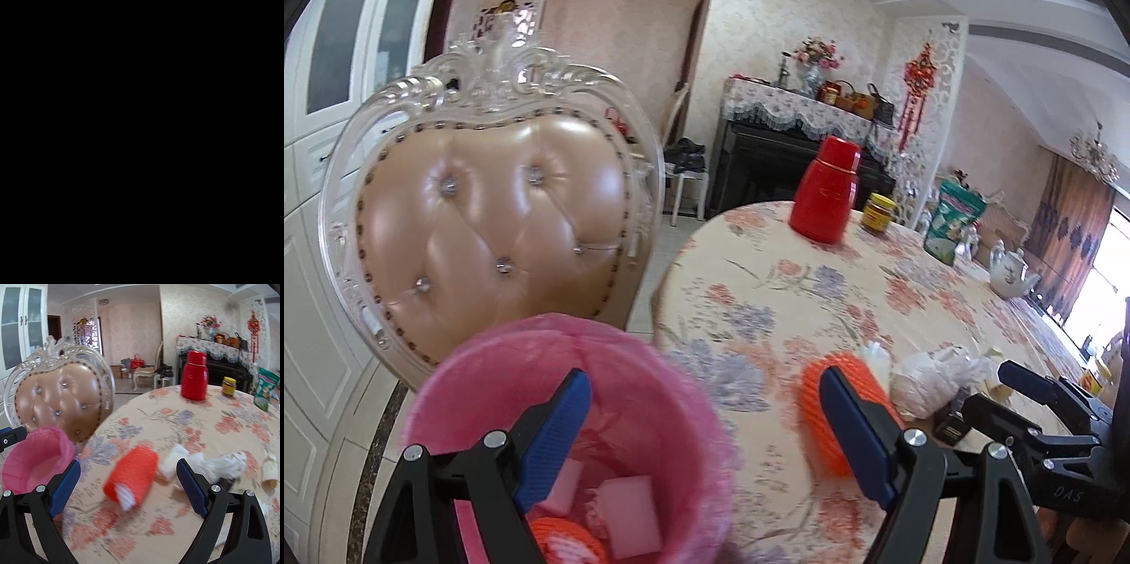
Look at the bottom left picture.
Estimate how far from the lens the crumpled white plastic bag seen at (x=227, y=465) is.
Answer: Approximately 7.6 inches.
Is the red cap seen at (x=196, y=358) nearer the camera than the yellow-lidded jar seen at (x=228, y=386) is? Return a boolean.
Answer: True
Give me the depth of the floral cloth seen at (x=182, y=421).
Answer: Approximately 17.6 inches.
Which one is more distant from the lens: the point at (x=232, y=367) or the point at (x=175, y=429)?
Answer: The point at (x=232, y=367).
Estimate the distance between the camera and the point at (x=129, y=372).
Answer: Approximately 147.4 inches.
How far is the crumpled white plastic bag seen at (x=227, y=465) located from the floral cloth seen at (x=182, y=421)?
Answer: Approximately 10.5 inches.
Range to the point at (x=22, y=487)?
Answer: Approximately 9.9 inches.
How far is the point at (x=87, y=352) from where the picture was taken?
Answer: Approximately 19.2 inches.
